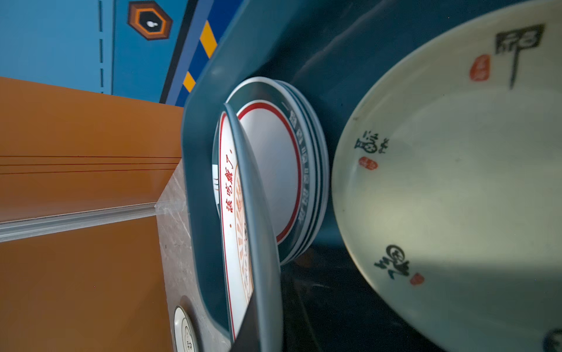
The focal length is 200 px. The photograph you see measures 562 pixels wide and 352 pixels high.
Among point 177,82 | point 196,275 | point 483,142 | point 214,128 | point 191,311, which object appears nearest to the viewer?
point 483,142

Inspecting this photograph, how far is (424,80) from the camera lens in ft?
0.354

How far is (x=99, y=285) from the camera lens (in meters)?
0.650

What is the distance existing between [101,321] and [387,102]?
3.051 feet

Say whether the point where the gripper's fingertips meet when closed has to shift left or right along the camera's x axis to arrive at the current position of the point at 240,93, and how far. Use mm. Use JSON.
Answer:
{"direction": "left", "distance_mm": 36}

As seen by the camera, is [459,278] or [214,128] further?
[214,128]

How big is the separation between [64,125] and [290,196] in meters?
0.411

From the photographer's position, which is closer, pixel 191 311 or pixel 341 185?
pixel 341 185

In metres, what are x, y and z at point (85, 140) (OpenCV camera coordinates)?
(-0.361, -0.053, 0.376)

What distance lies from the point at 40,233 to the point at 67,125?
0.545m

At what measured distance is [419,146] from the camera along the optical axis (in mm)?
117

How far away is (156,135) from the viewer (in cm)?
42.4

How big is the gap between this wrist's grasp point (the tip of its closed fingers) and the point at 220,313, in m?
0.162

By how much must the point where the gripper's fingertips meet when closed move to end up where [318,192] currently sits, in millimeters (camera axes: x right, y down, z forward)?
(35, -35, 57)

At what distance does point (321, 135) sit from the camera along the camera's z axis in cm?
15.6

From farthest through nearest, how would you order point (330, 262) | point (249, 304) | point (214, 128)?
point (214, 128)
point (330, 262)
point (249, 304)

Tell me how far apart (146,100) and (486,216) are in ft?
1.381

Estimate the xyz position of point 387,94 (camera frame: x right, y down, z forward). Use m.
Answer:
(0.068, -0.043, 0.118)

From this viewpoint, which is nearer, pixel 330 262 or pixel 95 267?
pixel 330 262

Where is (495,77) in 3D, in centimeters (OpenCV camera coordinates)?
(10.3, -4.0, 9.2)

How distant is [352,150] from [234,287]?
0.488 ft

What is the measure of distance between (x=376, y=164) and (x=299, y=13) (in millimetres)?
122

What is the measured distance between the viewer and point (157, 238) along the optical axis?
2.602ft

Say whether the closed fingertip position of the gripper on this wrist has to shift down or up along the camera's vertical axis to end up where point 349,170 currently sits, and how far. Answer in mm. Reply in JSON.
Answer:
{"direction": "up", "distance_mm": 50}

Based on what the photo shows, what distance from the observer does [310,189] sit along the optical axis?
14.8 centimetres

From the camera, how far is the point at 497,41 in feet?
0.284

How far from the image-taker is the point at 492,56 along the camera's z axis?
0.295ft
